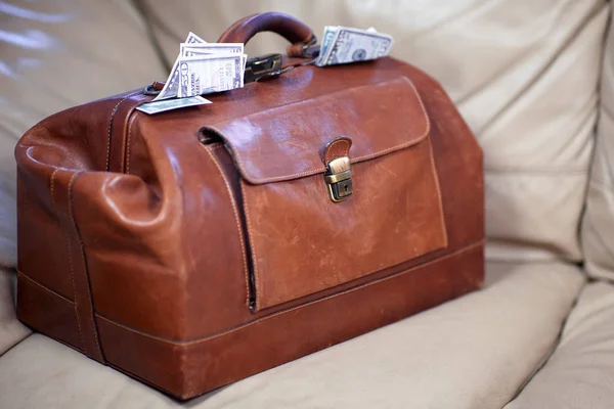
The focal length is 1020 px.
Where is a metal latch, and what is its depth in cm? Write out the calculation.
Pixel: (339, 179)
Edge pixels: (339, 157), (339, 200)
Size in the image = 200 - 157 = 43 px
True size ≈ 4.4 cm
Depth = focal length * true size / size in the image = 1020 * 4.4 / 43 = 104.4 cm
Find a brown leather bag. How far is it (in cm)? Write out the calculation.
Pixel: (249, 218)
Edge pixels: (19, 267), (478, 169)
Size in the image = sqrt((478 - 19)^2 + (267 - 169)^2) = 469 px
True size ≈ 47.6 cm
Depth = focal length * true size / size in the image = 1020 * 47.6 / 469 = 103.5 cm
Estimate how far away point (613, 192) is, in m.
1.24
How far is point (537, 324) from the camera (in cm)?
115.2
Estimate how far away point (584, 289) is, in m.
1.26
